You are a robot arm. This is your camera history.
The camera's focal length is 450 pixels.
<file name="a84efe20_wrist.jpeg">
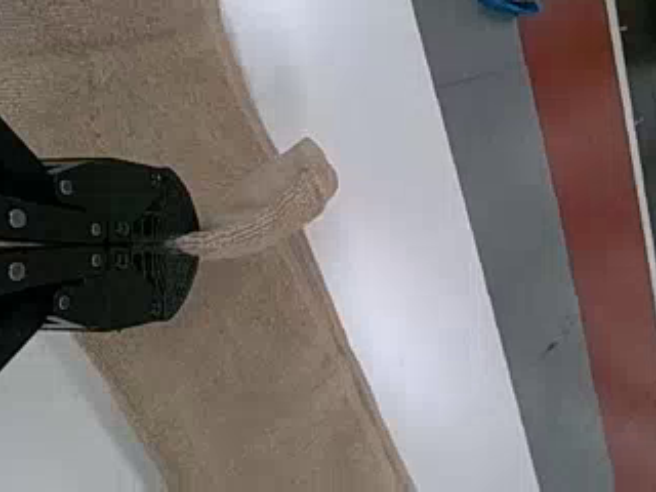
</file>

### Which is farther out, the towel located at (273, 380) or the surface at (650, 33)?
surface at (650, 33)

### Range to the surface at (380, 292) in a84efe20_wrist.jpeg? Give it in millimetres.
400

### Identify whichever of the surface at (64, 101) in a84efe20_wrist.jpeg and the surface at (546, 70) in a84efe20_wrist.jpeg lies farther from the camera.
surface at (546, 70) in a84efe20_wrist.jpeg

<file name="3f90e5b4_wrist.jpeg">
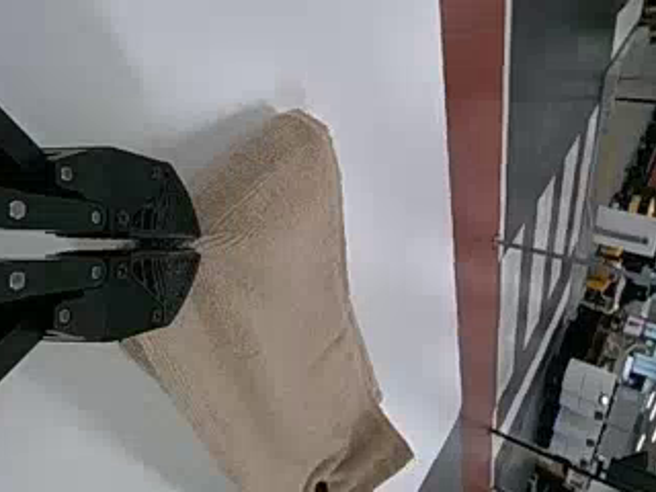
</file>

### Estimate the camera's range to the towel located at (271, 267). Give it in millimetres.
287

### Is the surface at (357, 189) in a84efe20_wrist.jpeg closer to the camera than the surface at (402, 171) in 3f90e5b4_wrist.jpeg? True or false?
True.

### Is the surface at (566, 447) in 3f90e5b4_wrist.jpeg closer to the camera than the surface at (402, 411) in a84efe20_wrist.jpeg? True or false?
False.

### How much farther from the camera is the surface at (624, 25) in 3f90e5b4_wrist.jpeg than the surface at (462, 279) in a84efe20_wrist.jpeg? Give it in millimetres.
5032

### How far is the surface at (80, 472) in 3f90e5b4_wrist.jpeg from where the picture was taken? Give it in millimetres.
250

